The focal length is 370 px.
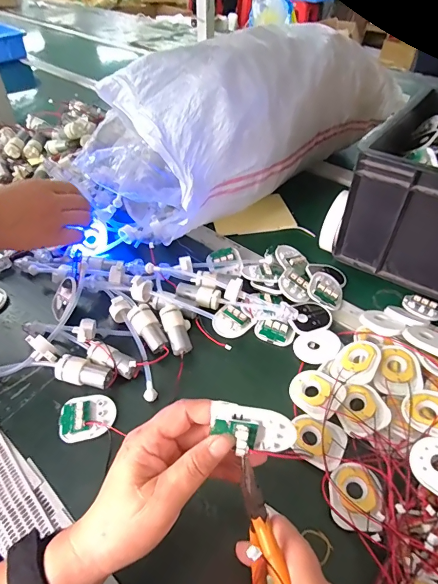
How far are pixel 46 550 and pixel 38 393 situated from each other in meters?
0.218

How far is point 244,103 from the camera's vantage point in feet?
1.765

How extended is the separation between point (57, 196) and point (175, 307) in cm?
18.7

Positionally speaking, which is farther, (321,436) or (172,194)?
(172,194)

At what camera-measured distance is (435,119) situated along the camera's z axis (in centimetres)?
61.7

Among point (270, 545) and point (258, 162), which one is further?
point (258, 162)

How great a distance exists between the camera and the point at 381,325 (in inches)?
18.12

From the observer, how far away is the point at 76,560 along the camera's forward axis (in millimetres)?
233

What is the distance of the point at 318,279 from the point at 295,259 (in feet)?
0.190

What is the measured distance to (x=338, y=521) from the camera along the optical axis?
339 mm

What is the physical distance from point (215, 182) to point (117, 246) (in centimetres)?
18.3

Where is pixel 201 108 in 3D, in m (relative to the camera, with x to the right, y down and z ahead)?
(-0.025, -0.259, 0.529)

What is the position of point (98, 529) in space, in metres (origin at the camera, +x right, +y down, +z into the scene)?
(-0.076, 0.149, 0.235)

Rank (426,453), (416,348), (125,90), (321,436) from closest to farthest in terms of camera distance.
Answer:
(426,453), (321,436), (416,348), (125,90)

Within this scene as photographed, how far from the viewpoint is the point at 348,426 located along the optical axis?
38.5 cm

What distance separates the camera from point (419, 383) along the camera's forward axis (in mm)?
400

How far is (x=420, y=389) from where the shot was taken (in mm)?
393

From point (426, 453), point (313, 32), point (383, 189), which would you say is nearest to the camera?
point (426, 453)

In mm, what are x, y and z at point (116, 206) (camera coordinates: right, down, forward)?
(-158, -131, 578)

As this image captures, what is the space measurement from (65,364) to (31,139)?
489 mm

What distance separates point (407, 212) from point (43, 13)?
229.4 cm

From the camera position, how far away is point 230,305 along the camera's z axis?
50.0 cm

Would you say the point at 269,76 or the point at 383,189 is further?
the point at 269,76
